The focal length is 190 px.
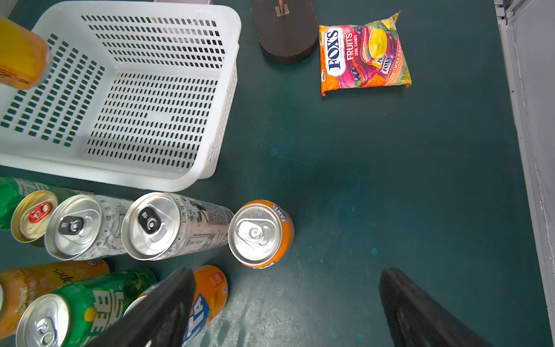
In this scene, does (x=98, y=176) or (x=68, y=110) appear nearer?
(x=98, y=176)

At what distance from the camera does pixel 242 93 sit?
383 millimetres

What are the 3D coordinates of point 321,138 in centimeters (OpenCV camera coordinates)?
(6.8, -5.3, 34.4)

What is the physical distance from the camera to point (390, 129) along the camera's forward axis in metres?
0.34

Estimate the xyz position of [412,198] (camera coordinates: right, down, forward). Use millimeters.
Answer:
(203, 42, 304)

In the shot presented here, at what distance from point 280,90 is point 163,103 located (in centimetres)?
23.6

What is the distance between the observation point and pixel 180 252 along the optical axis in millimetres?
193

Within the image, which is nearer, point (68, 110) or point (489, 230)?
point (489, 230)

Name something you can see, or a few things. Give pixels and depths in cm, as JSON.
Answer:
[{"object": "Fanta can", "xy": [260, 233], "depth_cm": 20.0}]

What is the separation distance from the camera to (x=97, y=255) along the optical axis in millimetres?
186

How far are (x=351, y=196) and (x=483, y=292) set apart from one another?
204mm

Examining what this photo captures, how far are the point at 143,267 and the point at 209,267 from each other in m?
0.12

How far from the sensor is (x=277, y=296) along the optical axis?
28.2 cm

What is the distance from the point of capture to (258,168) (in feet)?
1.11

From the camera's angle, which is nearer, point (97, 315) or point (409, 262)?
point (97, 315)

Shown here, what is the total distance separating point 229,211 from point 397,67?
0.36m

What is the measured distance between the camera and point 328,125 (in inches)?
13.74

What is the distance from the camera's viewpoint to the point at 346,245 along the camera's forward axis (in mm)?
293
